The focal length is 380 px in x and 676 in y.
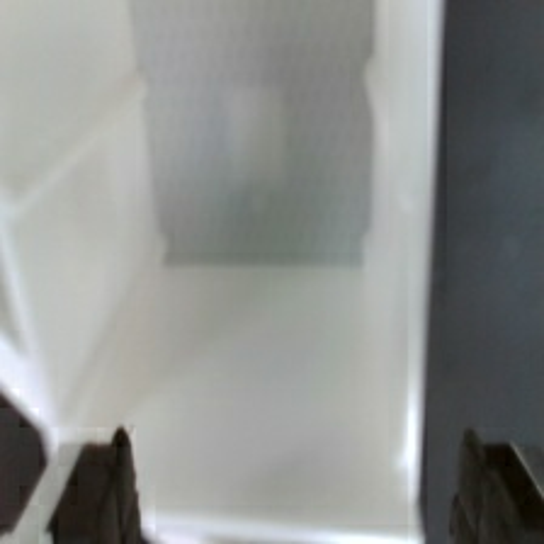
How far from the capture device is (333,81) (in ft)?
0.563

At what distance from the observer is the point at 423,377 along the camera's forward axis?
0.203 metres

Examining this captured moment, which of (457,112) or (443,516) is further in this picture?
(443,516)

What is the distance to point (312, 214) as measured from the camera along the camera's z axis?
7.41 inches

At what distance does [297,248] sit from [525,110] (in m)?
0.106

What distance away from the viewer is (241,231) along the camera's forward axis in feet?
0.639

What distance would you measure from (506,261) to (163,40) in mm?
170

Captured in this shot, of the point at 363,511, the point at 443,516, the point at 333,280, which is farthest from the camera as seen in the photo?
the point at 443,516

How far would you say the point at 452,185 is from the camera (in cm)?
17.7

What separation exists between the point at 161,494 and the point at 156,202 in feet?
0.308

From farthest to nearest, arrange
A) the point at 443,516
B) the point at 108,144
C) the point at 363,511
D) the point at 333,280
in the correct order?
1. the point at 443,516
2. the point at 333,280
3. the point at 108,144
4. the point at 363,511

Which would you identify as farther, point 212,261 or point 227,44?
point 212,261

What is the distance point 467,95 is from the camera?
0.167 meters

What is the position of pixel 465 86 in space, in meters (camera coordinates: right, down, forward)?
(0.081, -0.044, 0.166)

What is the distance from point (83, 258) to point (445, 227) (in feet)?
0.525

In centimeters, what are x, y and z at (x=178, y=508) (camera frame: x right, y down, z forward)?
(-3.2, 4.4, 12.6)

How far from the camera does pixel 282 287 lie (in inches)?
7.64

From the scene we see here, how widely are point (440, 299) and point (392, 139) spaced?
0.053m

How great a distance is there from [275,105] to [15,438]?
0.685 feet

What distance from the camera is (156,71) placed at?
180mm

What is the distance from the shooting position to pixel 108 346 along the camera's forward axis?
16.8cm

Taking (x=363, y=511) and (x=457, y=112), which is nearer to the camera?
(x=363, y=511)

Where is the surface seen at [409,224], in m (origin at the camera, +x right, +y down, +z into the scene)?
(0.064, -0.012, 0.184)
